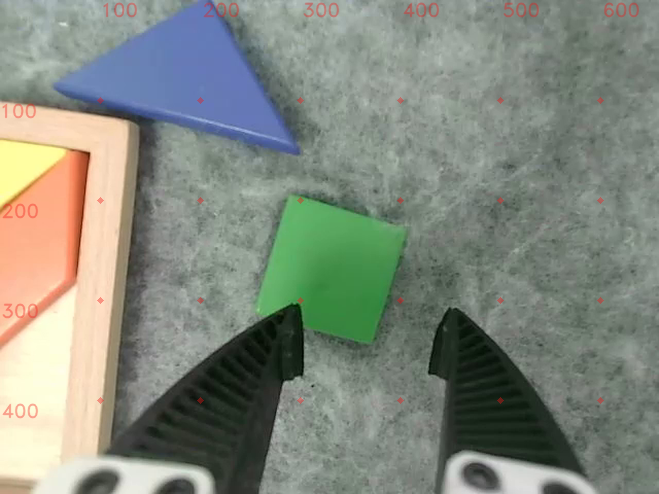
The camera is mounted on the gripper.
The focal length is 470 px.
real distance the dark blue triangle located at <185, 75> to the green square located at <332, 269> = 6.9 centimeters.
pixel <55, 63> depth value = 14.0 centimeters.
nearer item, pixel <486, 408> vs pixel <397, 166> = Pixel <486, 408>.
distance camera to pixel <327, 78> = 14.5 centimeters.
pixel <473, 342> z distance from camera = 11.1 centimeters.
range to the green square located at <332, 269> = 13.9 centimeters.
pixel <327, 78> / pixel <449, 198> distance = 5.3 centimeters.
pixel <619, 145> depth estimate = 15.0 centimeters.
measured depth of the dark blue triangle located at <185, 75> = 13.2 centimeters.
